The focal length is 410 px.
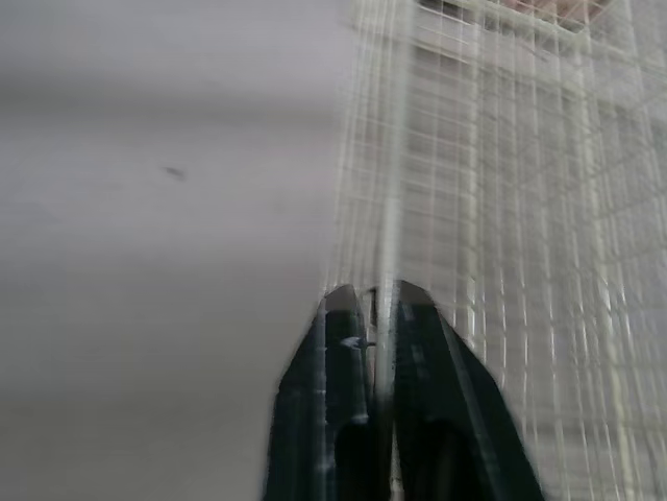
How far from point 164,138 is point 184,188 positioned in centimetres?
2.5

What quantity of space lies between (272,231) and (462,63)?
0.484 feet

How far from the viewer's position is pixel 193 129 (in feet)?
0.602

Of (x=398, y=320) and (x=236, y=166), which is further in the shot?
(x=236, y=166)

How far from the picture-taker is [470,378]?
0.064 metres

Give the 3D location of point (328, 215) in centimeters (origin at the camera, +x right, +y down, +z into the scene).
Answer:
(-0.1, -1.7, 18.7)

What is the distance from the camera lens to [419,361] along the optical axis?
2.56 inches

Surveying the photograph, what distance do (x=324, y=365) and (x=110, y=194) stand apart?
0.467 feet

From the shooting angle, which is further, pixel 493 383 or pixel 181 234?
pixel 181 234

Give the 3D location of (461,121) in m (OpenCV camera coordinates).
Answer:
(0.070, -0.071, 0.220)

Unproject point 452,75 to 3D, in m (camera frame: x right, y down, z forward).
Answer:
(0.068, -0.099, 0.225)

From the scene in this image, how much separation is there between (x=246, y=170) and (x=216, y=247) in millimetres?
39

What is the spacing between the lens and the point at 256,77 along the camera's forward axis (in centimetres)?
19.9

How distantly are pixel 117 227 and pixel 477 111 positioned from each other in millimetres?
189

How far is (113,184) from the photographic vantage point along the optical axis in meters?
0.168

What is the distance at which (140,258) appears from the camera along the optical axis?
16.3 centimetres

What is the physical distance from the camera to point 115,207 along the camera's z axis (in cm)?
16.6

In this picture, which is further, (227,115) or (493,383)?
(227,115)

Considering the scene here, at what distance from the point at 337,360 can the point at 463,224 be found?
0.502 ft

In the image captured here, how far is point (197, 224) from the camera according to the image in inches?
6.78

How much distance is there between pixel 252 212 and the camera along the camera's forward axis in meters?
0.180
